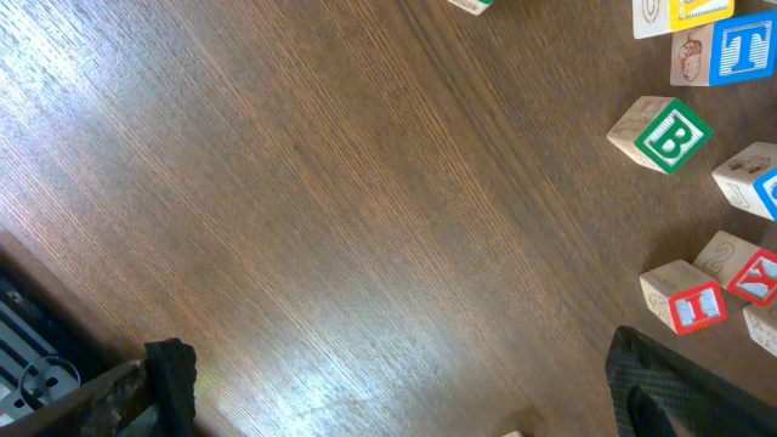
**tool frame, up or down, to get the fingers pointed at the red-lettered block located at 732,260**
Down.

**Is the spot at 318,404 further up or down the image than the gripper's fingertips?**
Down.

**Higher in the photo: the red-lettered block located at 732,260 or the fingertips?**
The red-lettered block located at 732,260.

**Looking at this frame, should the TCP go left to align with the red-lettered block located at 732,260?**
No.

